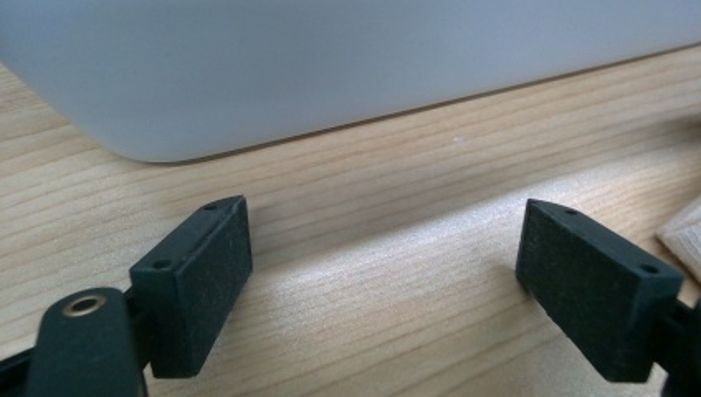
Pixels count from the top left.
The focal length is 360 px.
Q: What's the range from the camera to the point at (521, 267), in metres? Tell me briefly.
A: I'd estimate 0.096m.
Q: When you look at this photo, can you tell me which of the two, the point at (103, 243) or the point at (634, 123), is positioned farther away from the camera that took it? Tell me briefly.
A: Looks like the point at (634, 123).
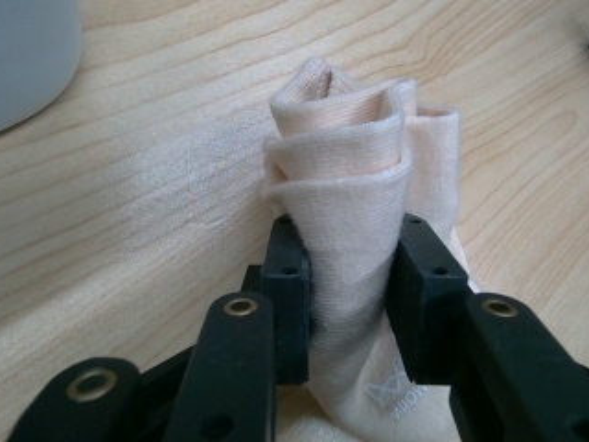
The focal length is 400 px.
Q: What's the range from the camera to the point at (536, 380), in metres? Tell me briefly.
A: I'd estimate 0.052m.
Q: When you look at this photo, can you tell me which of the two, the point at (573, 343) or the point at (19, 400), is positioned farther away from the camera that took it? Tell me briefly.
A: Looks like the point at (573, 343).
